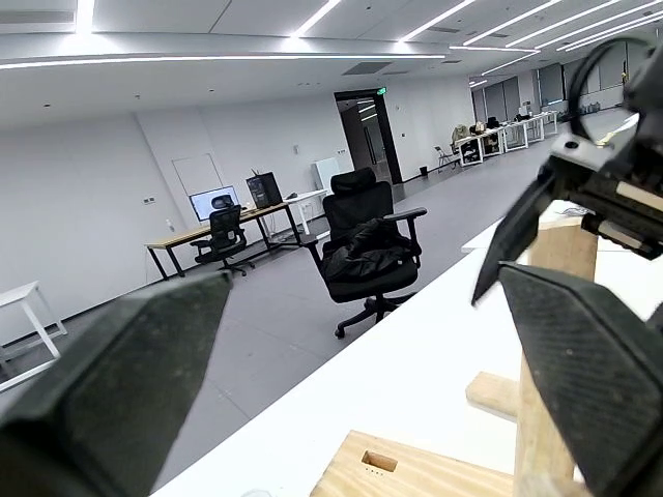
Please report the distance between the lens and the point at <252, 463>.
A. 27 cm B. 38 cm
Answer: B
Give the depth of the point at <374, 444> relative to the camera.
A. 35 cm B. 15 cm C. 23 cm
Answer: A
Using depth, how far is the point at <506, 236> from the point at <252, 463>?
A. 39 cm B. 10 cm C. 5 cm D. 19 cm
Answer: A
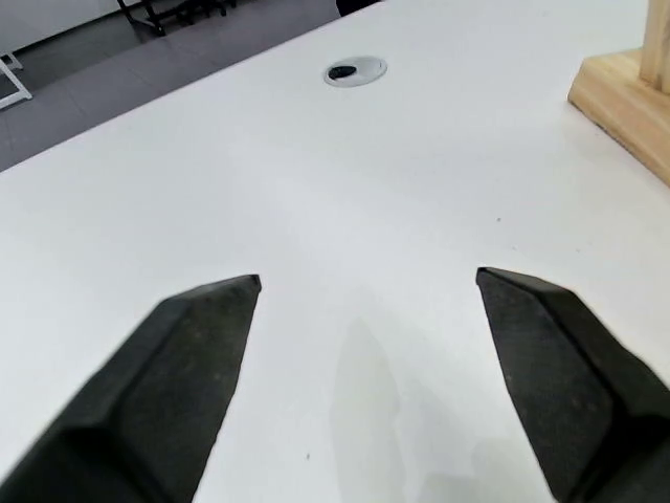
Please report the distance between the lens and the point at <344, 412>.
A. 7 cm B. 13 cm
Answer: B
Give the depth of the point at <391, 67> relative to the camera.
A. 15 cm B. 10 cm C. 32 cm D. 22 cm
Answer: C
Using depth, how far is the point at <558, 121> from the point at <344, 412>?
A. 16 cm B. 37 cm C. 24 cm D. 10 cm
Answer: C
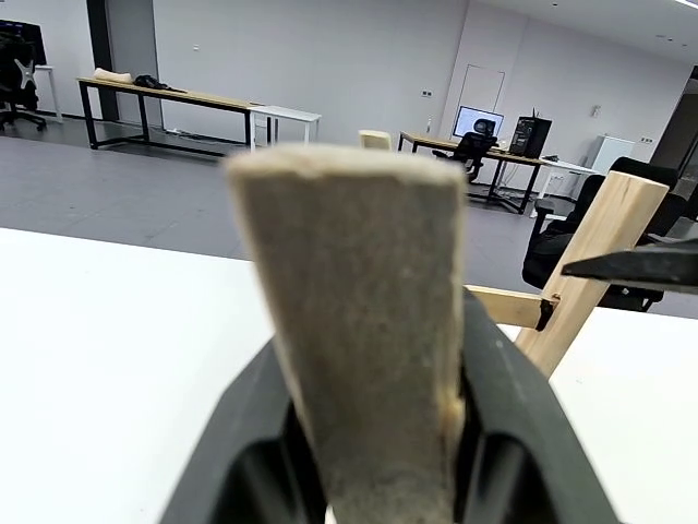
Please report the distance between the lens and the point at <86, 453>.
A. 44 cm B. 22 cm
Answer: B
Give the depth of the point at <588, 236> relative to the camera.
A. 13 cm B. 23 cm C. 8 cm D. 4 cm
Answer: B
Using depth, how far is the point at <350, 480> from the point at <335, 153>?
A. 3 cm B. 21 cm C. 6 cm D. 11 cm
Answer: C
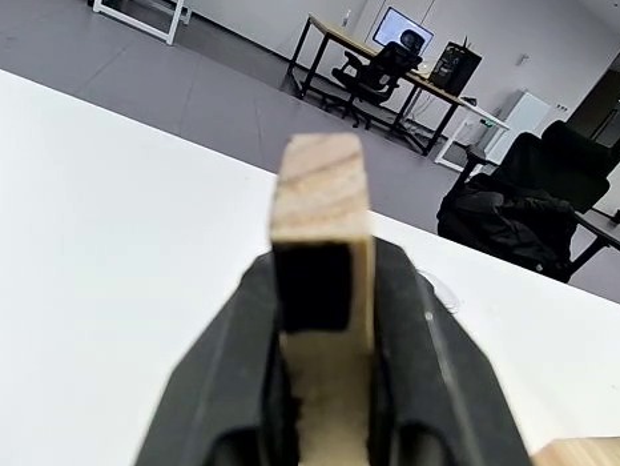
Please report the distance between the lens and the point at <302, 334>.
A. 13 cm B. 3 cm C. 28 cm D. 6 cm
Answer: D
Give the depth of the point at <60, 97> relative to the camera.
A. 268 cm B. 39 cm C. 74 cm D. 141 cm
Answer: B
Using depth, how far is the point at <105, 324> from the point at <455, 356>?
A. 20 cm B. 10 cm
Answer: A
